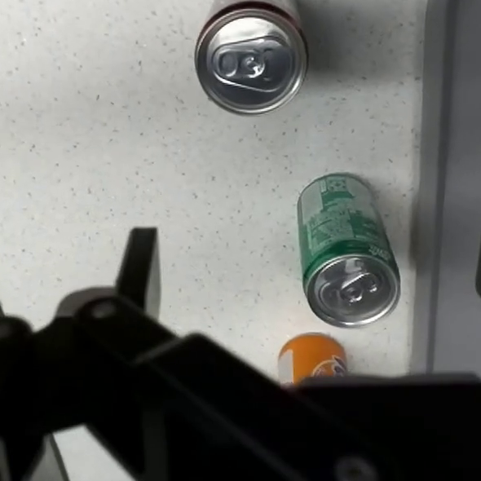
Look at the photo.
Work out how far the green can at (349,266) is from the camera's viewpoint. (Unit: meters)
0.341 meters
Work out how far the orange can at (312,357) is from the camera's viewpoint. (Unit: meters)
0.471 meters
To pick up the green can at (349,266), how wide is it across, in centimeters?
5.3 centimeters
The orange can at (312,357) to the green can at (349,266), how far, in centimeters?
15.9 centimeters
